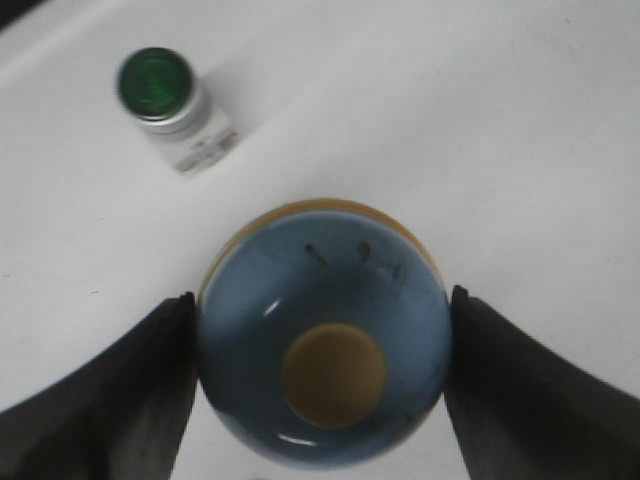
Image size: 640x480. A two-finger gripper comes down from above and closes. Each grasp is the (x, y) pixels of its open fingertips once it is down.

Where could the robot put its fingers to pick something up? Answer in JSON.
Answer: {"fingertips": [[129, 161], [222, 76]]}

